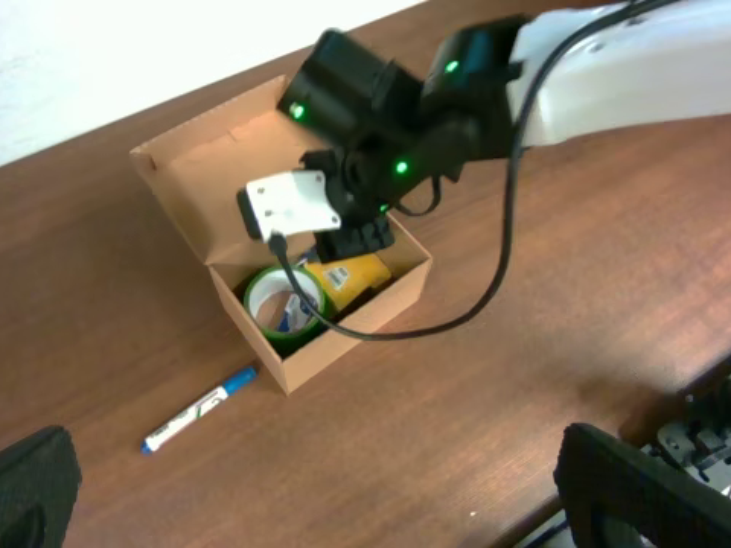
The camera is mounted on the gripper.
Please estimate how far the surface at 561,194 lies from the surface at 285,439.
19.1 inches.
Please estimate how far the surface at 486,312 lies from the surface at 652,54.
15.2 inches.
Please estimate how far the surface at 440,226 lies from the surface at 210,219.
11.8 inches.
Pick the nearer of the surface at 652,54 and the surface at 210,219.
The surface at 652,54.
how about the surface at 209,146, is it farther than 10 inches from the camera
Yes.
